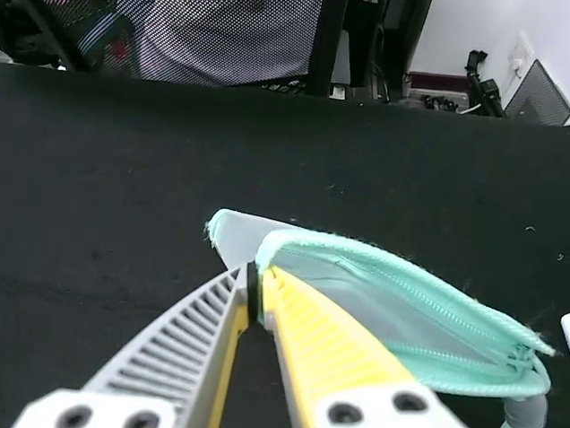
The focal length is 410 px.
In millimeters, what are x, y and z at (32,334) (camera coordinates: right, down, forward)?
(-180, 86, 290)

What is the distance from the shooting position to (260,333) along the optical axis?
30.3 centimetres

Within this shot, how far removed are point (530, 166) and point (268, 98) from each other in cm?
30.5

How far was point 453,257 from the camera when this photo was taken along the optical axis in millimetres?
363

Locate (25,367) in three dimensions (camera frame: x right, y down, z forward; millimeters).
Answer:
(-176, 104, 274)

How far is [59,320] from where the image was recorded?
0.297m

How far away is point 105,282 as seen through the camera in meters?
0.321

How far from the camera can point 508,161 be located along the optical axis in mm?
454

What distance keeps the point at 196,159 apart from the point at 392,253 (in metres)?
0.216

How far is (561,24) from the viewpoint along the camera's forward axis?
98.5cm

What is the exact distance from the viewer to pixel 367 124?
0.481 meters

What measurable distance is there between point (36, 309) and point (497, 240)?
0.391 meters

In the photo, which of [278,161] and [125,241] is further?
[278,161]

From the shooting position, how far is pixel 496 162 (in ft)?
1.479

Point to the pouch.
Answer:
[393,299]

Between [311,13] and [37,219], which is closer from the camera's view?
[37,219]

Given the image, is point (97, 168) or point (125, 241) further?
point (97, 168)

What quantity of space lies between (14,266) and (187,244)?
13.6cm
